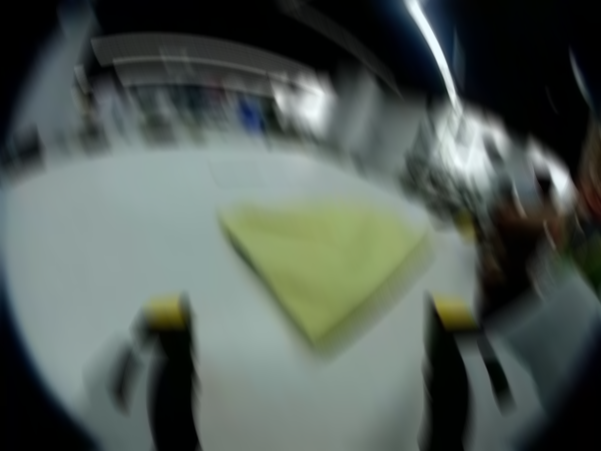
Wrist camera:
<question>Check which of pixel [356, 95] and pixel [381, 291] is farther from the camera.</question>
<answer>Pixel [356, 95]</answer>
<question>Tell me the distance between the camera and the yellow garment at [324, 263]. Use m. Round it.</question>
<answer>0.2m</answer>
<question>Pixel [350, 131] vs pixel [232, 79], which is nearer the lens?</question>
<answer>Pixel [350, 131]</answer>
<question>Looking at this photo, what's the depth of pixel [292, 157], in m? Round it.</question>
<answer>0.8m</answer>
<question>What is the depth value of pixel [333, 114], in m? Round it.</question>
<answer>4.1m</answer>
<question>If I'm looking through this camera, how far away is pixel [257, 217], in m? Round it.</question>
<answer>0.3m</answer>
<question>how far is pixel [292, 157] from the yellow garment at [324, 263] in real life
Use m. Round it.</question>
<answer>0.7m</answer>
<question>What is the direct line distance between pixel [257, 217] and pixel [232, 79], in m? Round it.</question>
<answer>6.8m</answer>
